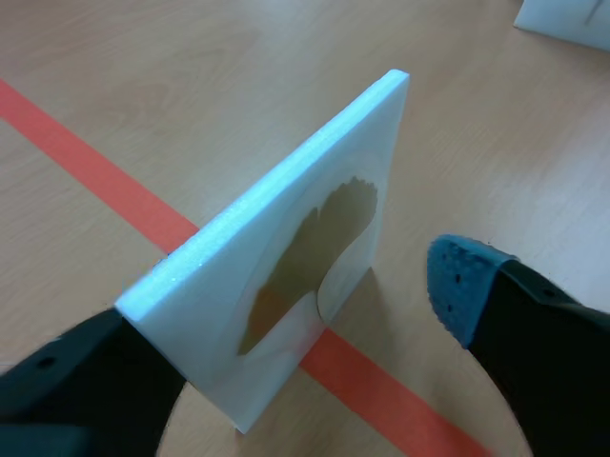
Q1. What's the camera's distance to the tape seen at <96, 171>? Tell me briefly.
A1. 214 millimeters.

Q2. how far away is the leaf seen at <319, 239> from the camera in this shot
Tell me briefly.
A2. Somewhere near 108 millimeters.

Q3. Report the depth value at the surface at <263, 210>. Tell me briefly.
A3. About 75 millimeters.

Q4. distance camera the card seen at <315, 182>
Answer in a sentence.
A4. I'd estimate 87 millimeters.

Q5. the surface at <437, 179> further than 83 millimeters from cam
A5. yes

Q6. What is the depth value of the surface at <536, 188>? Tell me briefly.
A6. Maybe 202 millimeters.

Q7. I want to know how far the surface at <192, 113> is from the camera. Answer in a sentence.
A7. The surface at <192, 113> sits about 238 millimeters away.

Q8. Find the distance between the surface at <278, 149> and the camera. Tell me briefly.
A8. 220 millimeters.

